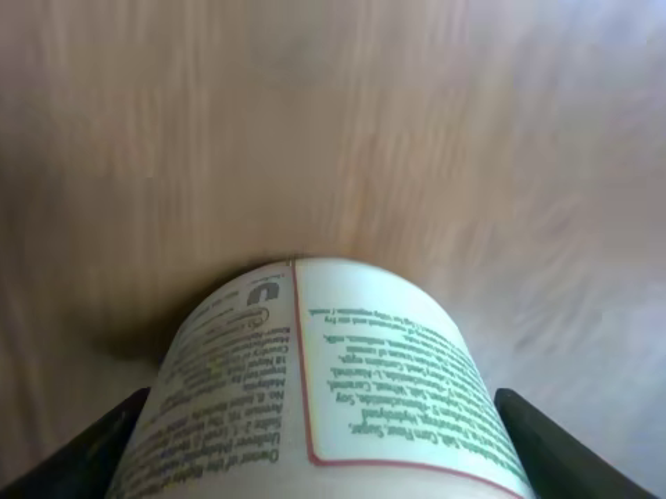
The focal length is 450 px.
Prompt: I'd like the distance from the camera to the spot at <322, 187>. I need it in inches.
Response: 3.5 inches

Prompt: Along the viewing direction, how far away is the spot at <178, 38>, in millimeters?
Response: 72 millimeters

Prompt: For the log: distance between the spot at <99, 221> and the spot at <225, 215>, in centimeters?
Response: 2.3 centimeters

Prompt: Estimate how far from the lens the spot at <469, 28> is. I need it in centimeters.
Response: 8.0 centimeters

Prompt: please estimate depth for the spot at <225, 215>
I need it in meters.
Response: 0.089 meters

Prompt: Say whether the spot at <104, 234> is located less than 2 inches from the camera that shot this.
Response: nope

